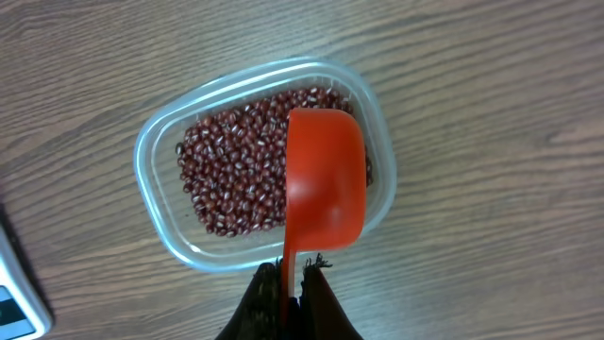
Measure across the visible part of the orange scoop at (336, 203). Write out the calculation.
True span ≈ 2.5 cm
Edge pixels: (286, 202), (365, 205)
Span in pixels = √((365 − 286)² + (205 − 202)²) = 79 px
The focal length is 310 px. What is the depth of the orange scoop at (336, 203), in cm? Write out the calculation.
Depth = focal length × true span ÷ span in pixels = 310 × 2.5 ÷ 79 = 9.8 cm
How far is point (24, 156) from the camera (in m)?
0.273
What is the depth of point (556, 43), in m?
0.232
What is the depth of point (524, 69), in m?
0.237
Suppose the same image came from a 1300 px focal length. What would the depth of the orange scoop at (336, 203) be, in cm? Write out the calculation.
Depth = focal length × true span ÷ span in pixels = 1300 × 2.5 ÷ 79 = 41.1 cm
